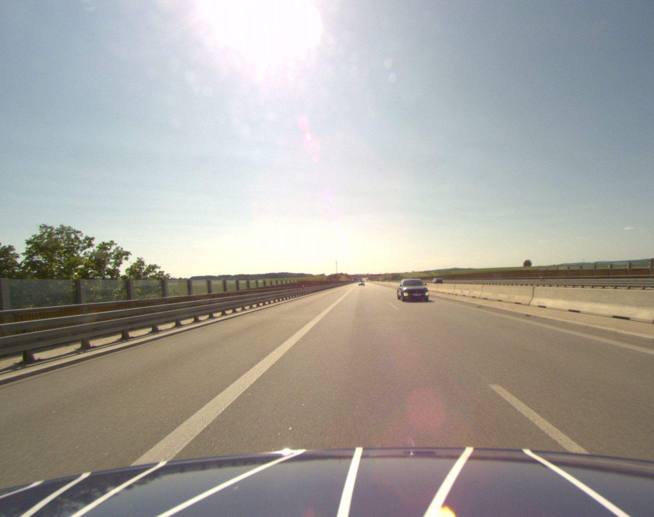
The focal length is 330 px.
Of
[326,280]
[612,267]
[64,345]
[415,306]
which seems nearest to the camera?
[64,345]

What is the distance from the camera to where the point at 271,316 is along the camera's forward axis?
1604cm

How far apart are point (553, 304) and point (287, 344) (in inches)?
401

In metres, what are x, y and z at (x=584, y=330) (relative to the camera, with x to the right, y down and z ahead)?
(7.11, 1.95, 8.14)

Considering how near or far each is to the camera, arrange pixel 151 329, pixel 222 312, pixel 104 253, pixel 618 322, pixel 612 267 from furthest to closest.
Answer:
pixel 612 267 → pixel 104 253 → pixel 222 312 → pixel 151 329 → pixel 618 322

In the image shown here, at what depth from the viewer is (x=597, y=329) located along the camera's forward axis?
8.01m

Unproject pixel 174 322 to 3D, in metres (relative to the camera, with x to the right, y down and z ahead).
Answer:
(-5.09, 2.21, 11.55)

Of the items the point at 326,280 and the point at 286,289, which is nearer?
the point at 286,289

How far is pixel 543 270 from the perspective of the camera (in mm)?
37133

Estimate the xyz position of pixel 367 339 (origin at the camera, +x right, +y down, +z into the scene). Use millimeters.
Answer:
(1178, 2276, 8901)

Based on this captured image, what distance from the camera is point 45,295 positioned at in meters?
16.7

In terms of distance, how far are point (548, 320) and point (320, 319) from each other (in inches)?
343

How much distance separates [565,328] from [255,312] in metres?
14.4

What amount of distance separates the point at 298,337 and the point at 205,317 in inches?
311

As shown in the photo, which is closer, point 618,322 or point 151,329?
point 618,322

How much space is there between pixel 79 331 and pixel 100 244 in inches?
447

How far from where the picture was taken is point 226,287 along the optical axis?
19858mm

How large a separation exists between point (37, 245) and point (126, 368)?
14.0m

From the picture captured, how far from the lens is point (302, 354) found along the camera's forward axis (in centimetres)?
748

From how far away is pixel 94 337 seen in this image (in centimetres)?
832

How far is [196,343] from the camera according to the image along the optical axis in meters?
9.74

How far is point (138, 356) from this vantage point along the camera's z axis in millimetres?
8118

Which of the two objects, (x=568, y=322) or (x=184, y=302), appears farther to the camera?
(x=184, y=302)
